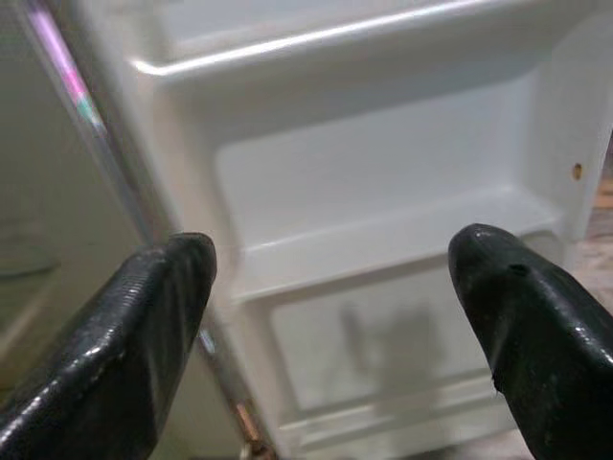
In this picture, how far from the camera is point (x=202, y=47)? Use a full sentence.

The distance from the camera to point (x=202, y=47) is 11.3 in.

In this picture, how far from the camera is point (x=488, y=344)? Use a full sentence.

The distance from the camera to point (x=488, y=344) is 3.4 in.

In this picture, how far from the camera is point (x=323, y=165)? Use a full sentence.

The distance from the camera to point (x=323, y=165) is 15.3 in.

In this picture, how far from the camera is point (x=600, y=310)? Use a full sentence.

The distance from the camera to point (x=600, y=310) is 2.5 in.

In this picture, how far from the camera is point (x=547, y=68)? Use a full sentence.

The distance from the camera to point (x=547, y=68) is 13.5 in.

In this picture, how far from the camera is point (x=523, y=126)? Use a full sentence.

The distance from the camera to point (x=523, y=126) is 15.1 in.

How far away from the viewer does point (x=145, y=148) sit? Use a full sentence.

The depth at point (x=145, y=148) is 11.1 in.

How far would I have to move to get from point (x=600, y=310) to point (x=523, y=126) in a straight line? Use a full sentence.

The real-world distance between point (x=600, y=310) and point (x=523, y=126) is approximately 14.9 in.

